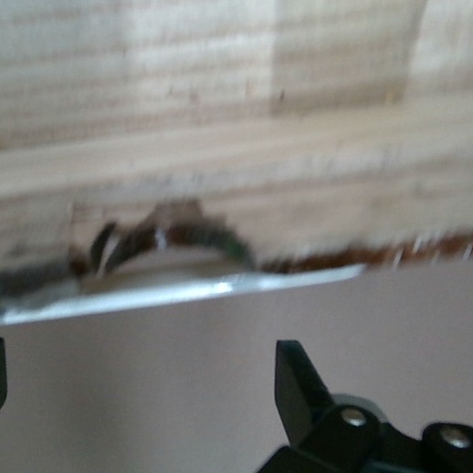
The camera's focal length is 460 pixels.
<question>Say the depth of the handle near [152, 291].</question>
<answer>13.2 centimetres</answer>
<question>Need to align with the handle near [152, 291]: what's my horizontal and vertical correction?</question>
<answer>right 0.6 centimetres; up 3.7 centimetres</answer>
